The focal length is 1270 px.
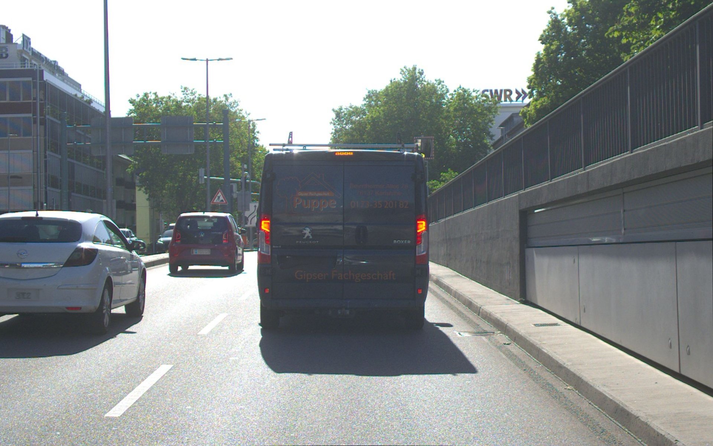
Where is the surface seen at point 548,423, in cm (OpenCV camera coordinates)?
(137, 143, 898)

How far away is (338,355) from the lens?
43.5 ft

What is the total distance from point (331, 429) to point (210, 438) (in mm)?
840

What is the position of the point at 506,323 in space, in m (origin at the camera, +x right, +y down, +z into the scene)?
(1.90, 1.31, 15.90)

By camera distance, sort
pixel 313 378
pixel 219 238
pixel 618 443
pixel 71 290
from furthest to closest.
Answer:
pixel 219 238
pixel 71 290
pixel 313 378
pixel 618 443

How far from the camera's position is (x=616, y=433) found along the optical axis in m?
8.61

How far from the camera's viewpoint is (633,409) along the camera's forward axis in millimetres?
8913

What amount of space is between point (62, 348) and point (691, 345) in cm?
680

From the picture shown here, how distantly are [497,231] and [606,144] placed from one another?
7.71m

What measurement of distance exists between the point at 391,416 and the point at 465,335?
590 cm

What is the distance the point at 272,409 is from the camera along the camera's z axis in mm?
9621

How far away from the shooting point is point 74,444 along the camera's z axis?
8183 millimetres

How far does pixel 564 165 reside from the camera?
16.9 meters

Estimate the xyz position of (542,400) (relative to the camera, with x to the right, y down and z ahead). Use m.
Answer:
(1.49, 1.43, 10.08)

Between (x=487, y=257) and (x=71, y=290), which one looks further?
(x=487, y=257)

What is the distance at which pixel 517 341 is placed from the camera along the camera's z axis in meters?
14.5

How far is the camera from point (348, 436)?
8.48 m

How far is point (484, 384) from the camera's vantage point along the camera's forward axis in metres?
11.0

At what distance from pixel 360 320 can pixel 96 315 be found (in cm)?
292

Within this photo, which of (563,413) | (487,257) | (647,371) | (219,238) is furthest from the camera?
(219,238)

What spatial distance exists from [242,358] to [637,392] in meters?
4.57

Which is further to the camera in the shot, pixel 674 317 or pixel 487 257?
pixel 487 257
